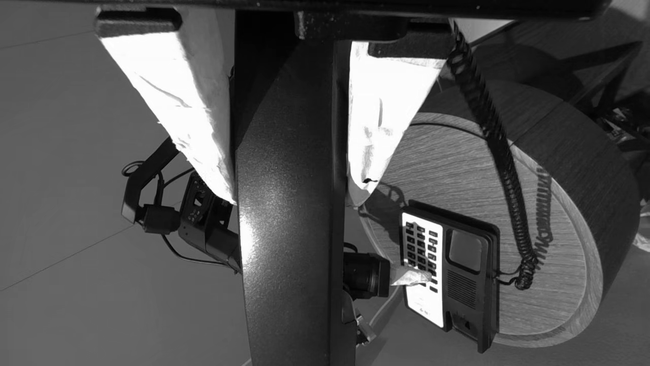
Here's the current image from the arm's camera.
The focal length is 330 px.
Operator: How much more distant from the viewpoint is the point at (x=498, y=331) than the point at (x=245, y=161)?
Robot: The point at (x=498, y=331) sits 41.8 cm further back.
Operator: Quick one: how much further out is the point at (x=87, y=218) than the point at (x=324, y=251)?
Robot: Around 64.7 cm deeper.
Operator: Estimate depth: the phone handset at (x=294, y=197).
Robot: Close to 10.3 cm.
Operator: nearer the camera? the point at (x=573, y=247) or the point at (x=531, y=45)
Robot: The closer one is the point at (x=573, y=247).
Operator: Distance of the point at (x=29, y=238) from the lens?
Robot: 69.8 cm from the camera.
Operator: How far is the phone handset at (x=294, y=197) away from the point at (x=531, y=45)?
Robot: Approximately 99.5 cm.
